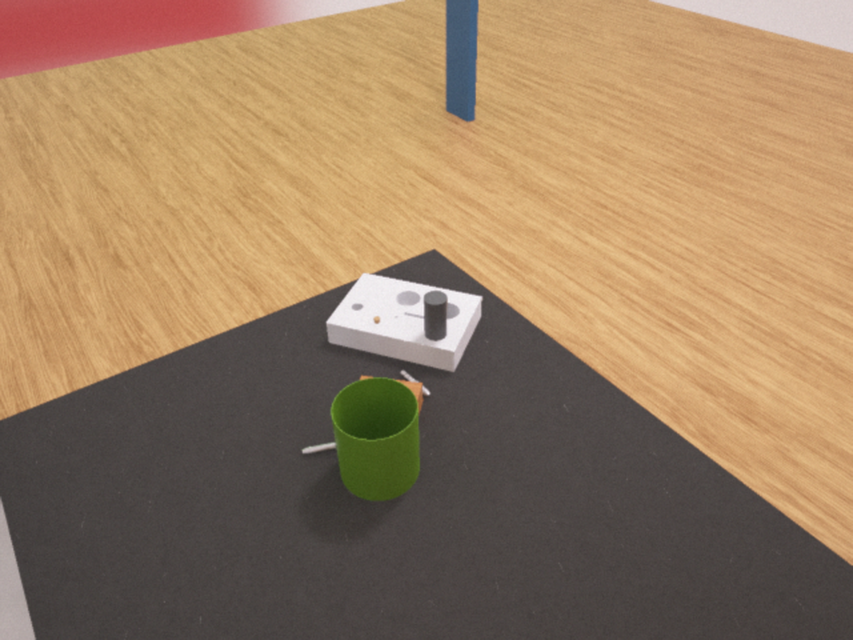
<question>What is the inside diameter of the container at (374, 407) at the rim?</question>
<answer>Approx. 94 mm</answer>
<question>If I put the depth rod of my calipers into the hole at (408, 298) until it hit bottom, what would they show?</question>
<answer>Approx. 21 mm</answer>
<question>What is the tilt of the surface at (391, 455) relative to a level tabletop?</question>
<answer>Approx. 90°</answer>
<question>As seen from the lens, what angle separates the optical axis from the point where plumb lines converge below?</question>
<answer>Approx. 51°</answer>
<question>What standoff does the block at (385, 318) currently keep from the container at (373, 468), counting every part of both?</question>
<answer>Approx. 141 mm</answer>
